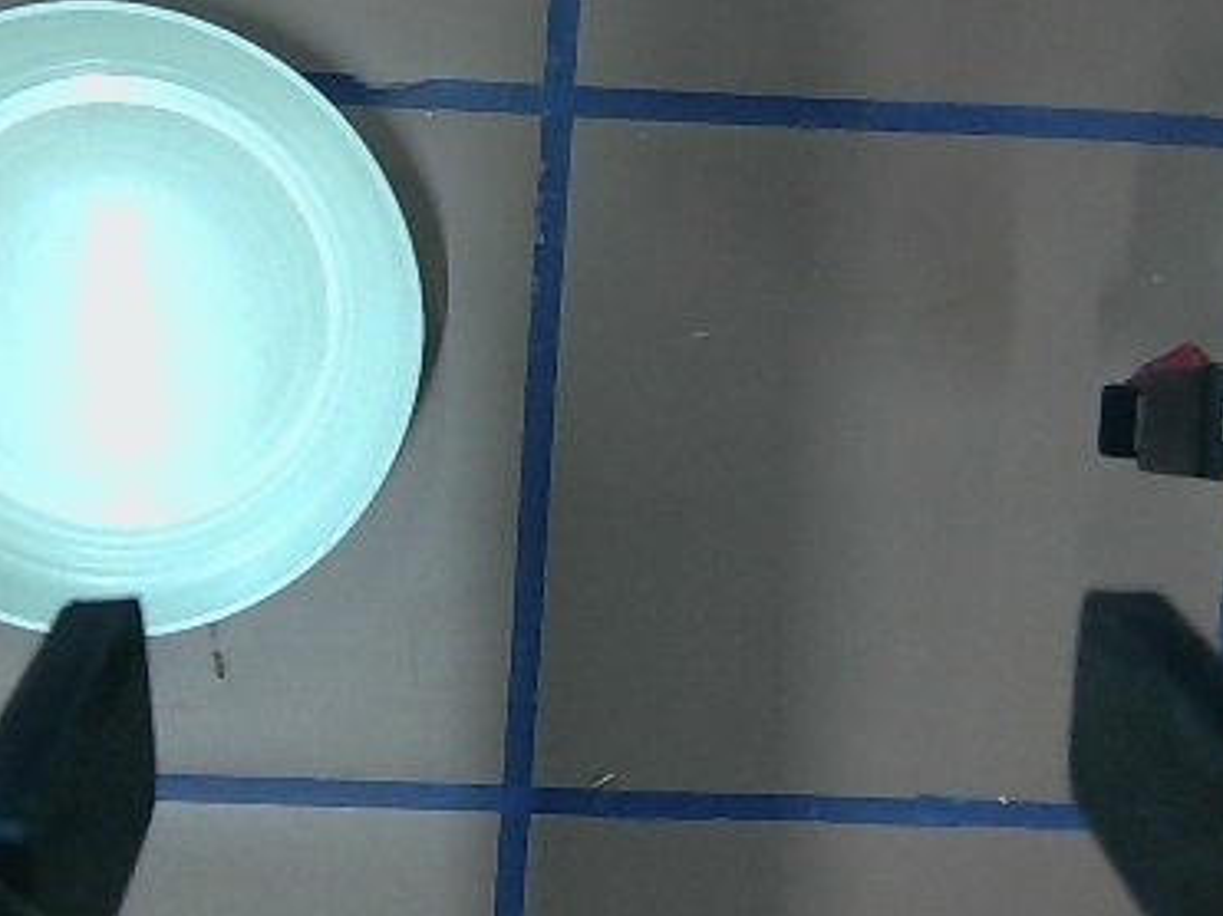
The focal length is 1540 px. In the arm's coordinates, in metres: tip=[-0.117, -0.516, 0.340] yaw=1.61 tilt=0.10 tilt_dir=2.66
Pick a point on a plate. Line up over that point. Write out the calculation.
Plate: at (93, 311)
Going straight down, the gripper lands at: (508, 252)
Offset right in the picture ≈ -0.132 m
Offset up in the picture ≈ -0.015 m
Picture right, in the arm's axes = (cos(yaw), sin(yaw)) = (cos(1.61), sin(1.61)) = (-0.039, 0.999)
Picture up, in the arm's axes = (-sin(yaw), cos(yaw)) = (-0.999, -0.039)
Move = offset right × picture right + offset up × picture up = -0.132 × (-0.039, 0.999) + (-0.015) × (-0.999, -0.039) = (0.020, -0.131) m
Target = tip + move = (-0.117, -0.516) + (0.020, -0.131) = (-0.097, -0.647) m
Distance to move = √(0.020² + (-0.131)²) = 0.133 m
Already lined up (within 0.02 m)? 0.133 ≥ 0.02, so no
